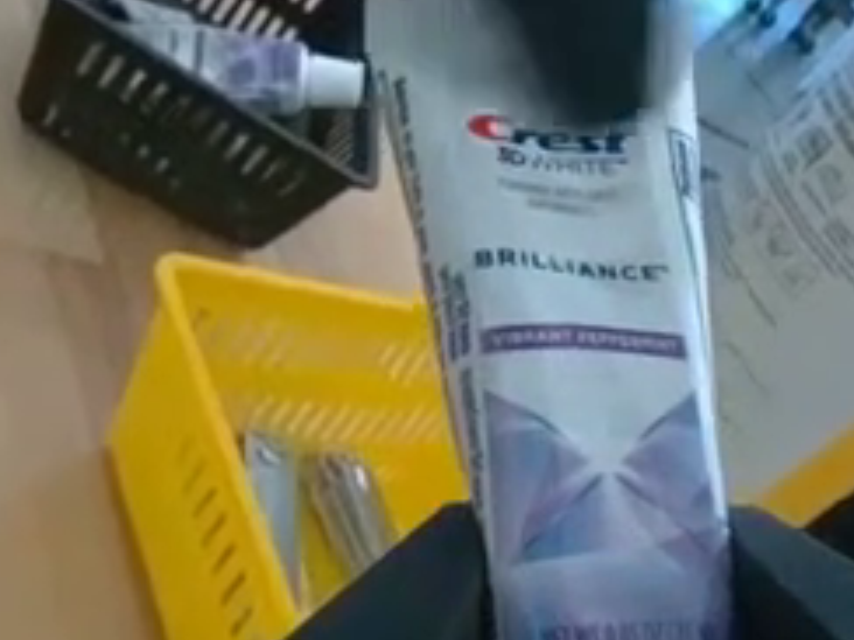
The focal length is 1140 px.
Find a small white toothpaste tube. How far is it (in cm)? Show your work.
Location: (551, 204)
Opposite edges: (475, 492), (716, 450)
Size in the image = √((716 − 475)² + (492 − 450)²) = 245 px
Actual size ≈ 2.1 cm
Distance = focal length × actual size / size in the image = 1140 × 2.1 / 245 = 9.8 cm
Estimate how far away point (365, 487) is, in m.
0.320
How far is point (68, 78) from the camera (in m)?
0.332
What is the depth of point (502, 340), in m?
0.101
